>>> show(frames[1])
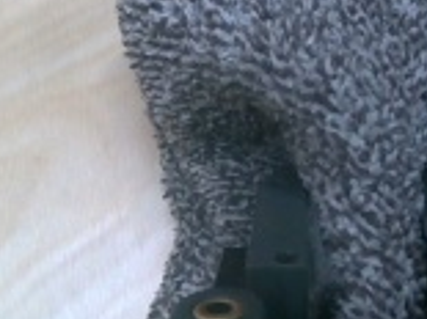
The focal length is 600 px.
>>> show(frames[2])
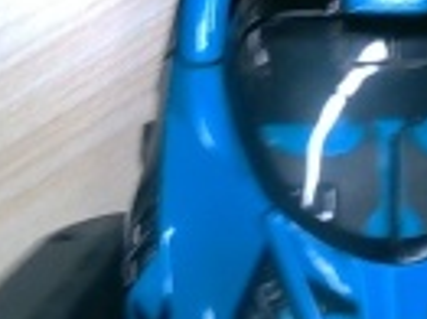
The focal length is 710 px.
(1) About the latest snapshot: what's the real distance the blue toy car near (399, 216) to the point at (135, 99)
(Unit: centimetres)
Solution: Approx. 6.8 cm
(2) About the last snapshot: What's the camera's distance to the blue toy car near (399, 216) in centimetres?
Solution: Approx. 7.7 cm
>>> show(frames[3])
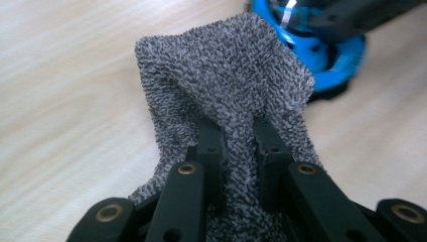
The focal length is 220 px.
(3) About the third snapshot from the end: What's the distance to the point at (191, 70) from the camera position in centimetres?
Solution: Approx. 8.8 cm
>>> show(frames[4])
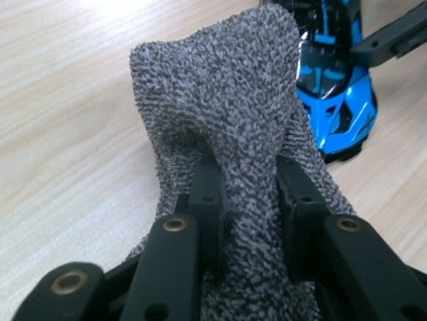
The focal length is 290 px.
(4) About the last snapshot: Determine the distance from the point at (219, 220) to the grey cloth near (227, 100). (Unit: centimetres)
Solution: Approx. 3.3 cm
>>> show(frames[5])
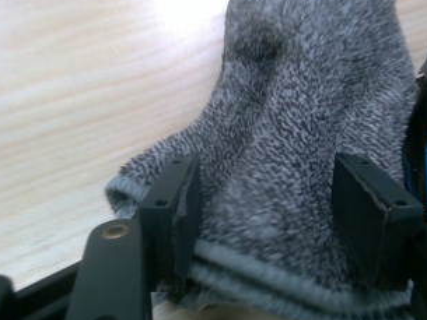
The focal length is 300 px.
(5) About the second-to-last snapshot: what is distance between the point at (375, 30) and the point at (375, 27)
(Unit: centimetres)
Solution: Approx. 0.3 cm
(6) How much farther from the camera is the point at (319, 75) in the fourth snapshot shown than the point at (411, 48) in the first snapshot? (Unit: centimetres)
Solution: 8.3 cm
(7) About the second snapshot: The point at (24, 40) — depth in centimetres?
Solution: Approx. 14.4 cm
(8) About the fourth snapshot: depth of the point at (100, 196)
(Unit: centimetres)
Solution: Approx. 15.3 cm
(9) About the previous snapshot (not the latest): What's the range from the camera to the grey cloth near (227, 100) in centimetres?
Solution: Approx. 8.2 cm
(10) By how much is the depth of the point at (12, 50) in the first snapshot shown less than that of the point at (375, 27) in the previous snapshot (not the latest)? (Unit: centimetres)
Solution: 7.2 cm
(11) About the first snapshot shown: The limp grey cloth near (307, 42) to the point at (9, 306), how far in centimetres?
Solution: Approx. 8.2 cm
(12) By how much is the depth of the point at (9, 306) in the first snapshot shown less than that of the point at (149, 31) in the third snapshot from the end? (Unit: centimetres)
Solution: 2.5 cm
